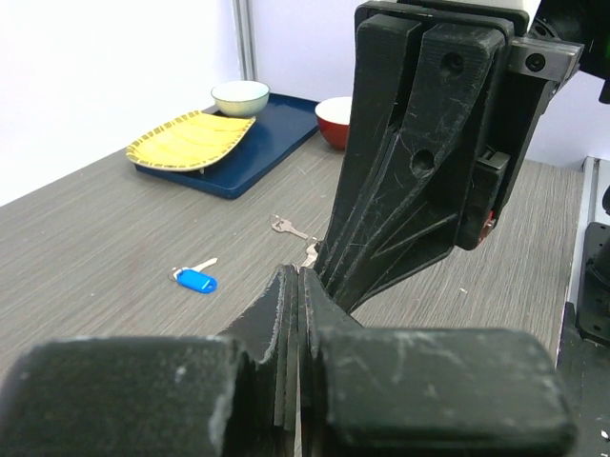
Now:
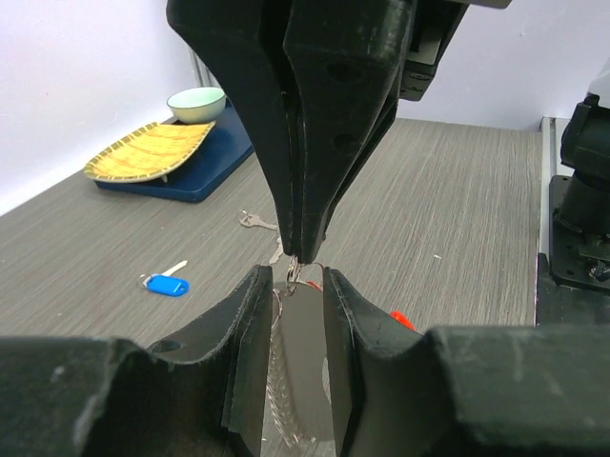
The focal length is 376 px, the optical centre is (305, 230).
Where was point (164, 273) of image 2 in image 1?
[194, 268]
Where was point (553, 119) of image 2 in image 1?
[597, 160]
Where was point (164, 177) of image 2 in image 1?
[201, 169]
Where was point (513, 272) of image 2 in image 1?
[538, 318]
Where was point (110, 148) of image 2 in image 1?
[152, 132]
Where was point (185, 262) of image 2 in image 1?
[215, 259]
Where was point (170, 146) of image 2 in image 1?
[210, 137]
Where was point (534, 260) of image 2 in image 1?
[561, 308]
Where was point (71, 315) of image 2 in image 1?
[103, 297]
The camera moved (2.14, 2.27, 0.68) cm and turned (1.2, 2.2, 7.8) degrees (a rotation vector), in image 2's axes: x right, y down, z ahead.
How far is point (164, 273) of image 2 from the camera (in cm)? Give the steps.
Match in image 1: (194, 268)
Lens distortion: small
With the camera's turn undone = (194, 268) rotated by (-1.2, -2.2, -7.8) degrees = (185, 292)
Disparity in x = 185 - 164 = 21 px
Pixels from centre = 185 - 305 = -120 px
Depth = (focal length * move right - pixels from centre * move ahead) / disparity = (376 * 2.14 - (-120) * 0.68) / 21 = (804.64 - (-81.6)) / 21 = 886.24 / 21 = 42.2 cm
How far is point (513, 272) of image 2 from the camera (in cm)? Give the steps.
Match in image 1: (538, 318)
Lens distortion: small
With the camera's turn undone = (538, 318) rotated by (-1.2, -2.2, -7.8) degrees = (529, 293)
Disparity in y = 293 - 272 = 21 px
Pixels from centre = 293 - 230 = 63 px
Depth = (focal length * move down - pixels from centre * move ahead) / disparity = (376 * 2.27 - 63 * 0.68) / 21 = (853.52 - 42.84) / 21 = 810.68 / 21 = 38.6 cm
